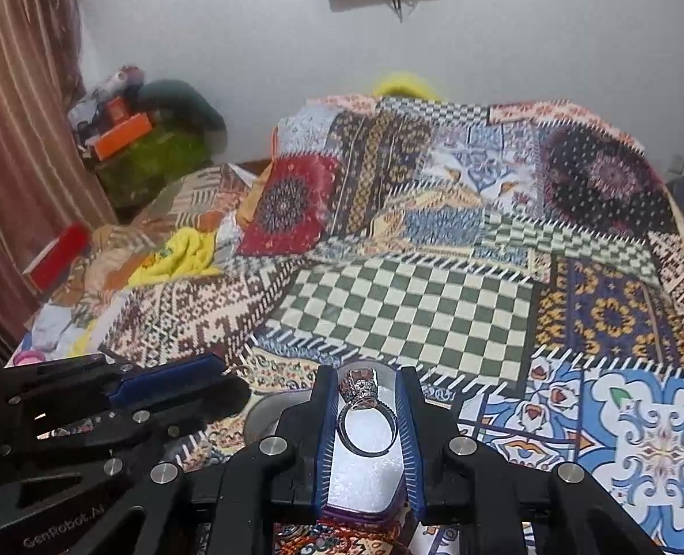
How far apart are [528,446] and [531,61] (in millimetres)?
1355

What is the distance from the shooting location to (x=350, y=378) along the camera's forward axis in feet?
0.422

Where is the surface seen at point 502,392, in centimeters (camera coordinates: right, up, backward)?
(10.5, -7.5, -20.8)

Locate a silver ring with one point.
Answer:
(364, 426)

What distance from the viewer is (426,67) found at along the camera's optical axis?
117.1cm

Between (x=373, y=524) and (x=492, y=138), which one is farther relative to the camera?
(x=492, y=138)

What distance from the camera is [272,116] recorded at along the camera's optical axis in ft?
5.007

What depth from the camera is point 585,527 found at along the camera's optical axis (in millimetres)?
43

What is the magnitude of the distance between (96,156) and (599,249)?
187.6 centimetres

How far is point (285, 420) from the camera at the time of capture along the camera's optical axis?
0.295 ft

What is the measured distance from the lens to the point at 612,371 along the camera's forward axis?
192 millimetres

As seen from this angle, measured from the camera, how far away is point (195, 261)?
626 millimetres

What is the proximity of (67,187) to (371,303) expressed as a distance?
189.2cm

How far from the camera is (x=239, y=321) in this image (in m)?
0.319

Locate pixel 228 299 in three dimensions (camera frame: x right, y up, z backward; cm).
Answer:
(-11.1, -2.0, -33.6)

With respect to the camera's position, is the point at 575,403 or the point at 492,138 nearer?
the point at 575,403

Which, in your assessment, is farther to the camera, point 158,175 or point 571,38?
point 158,175

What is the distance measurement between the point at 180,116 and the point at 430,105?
1.269 m
